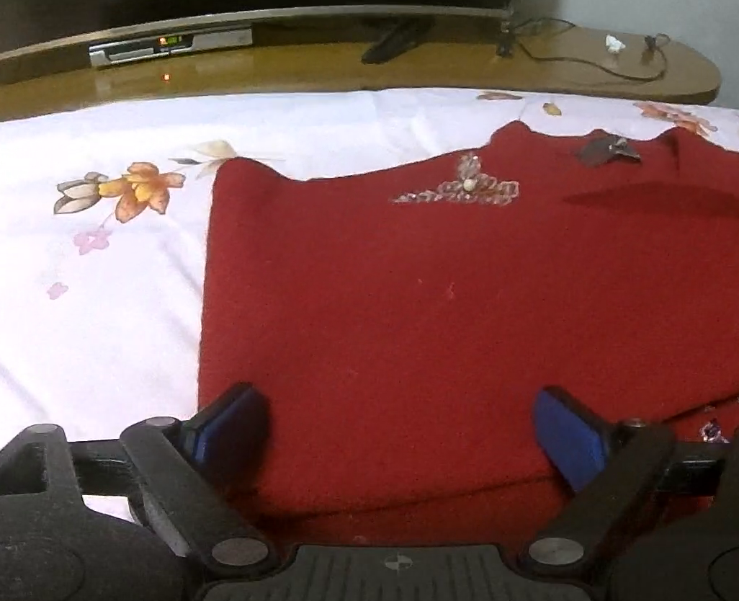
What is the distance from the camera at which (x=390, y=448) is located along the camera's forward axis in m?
0.142

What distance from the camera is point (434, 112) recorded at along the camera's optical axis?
0.335m

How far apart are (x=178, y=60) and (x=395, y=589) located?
849 millimetres

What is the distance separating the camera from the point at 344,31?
769 mm

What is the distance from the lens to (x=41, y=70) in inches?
29.38

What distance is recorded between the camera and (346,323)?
17.5 centimetres

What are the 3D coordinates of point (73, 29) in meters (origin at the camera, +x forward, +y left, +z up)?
(0.674, 0.476, 0.415)

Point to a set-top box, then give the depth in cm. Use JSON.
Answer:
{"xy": [168, 47], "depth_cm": 73.1}

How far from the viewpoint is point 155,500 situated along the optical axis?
7.7 cm

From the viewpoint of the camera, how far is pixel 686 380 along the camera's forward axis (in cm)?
15.6

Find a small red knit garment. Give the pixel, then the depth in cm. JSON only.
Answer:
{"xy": [514, 288], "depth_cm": 18.8}

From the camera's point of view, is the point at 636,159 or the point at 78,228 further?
the point at 636,159

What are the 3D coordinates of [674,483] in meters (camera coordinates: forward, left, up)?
(0.087, -0.058, -0.036)

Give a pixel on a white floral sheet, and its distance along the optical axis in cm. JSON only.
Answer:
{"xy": [3, 288], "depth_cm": 19.3}

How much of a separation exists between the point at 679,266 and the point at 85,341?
23.5 cm

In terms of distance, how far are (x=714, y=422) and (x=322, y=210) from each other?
0.169m

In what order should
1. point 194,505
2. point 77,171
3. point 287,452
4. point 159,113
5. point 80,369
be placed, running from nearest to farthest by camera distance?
point 194,505, point 287,452, point 80,369, point 77,171, point 159,113

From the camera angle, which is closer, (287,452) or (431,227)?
(287,452)

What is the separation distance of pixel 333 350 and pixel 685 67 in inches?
37.91

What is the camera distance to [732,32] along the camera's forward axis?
0.969 m
